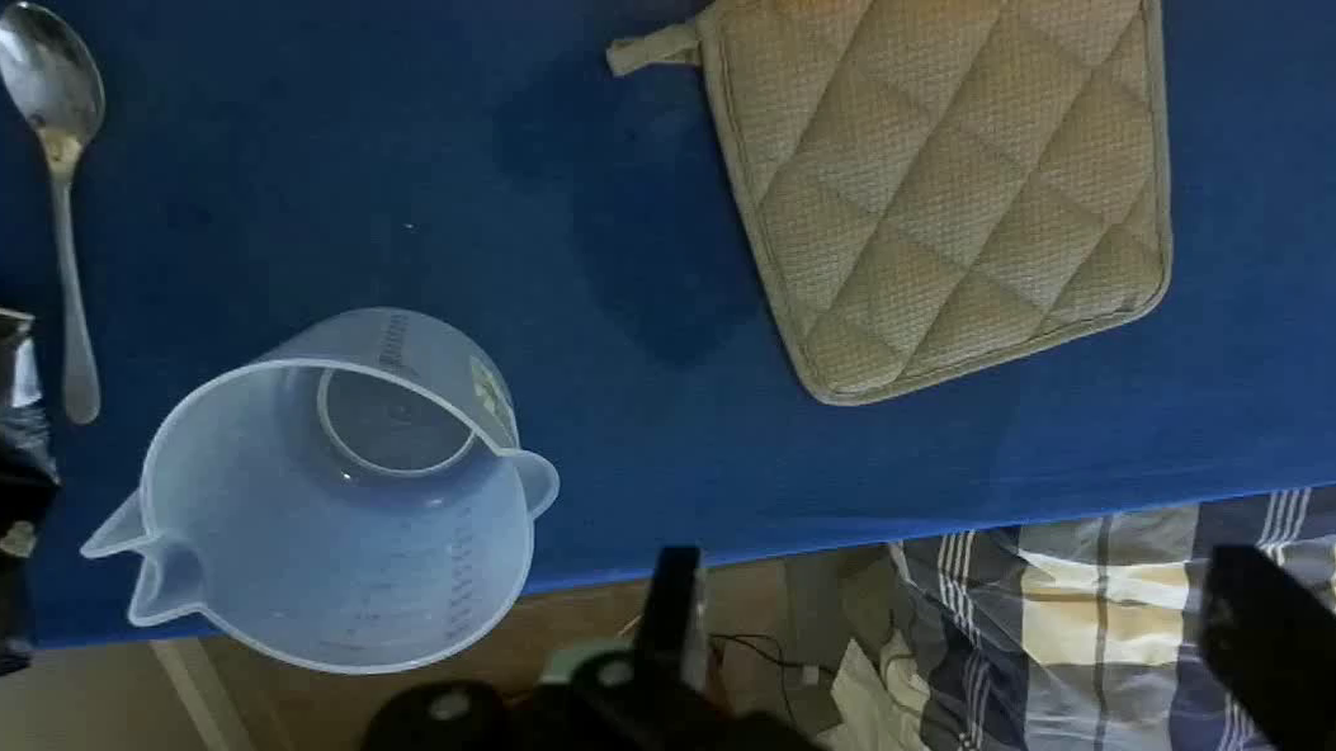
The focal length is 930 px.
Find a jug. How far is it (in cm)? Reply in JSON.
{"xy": [327, 515], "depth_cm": 44.1}
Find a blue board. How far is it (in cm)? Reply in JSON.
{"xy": [362, 154], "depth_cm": 40.3}
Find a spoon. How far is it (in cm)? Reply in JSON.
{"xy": [46, 65], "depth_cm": 35.3}
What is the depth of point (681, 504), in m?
0.517
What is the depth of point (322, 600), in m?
0.397
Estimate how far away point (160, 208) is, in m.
0.395
